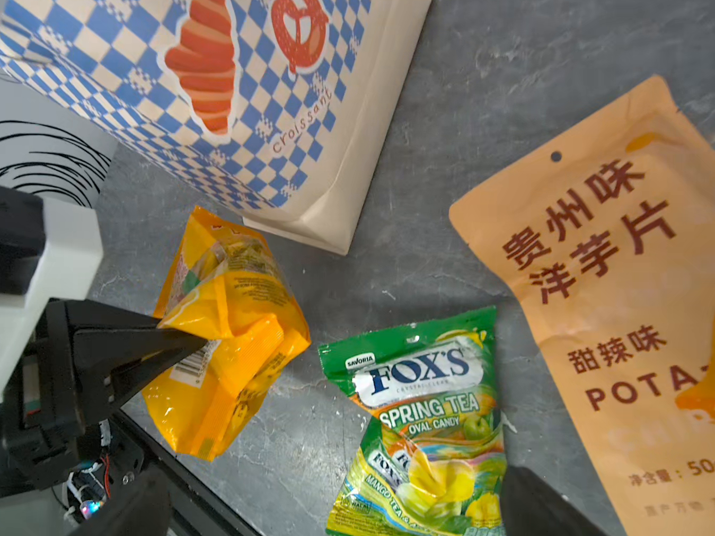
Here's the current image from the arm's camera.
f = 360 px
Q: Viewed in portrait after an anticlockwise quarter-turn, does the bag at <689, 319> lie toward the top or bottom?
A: Top.
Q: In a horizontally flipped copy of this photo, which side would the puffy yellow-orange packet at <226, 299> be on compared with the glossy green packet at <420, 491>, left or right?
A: Right.
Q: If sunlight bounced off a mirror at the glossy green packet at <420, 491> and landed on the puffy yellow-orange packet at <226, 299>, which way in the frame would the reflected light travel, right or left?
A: Left.
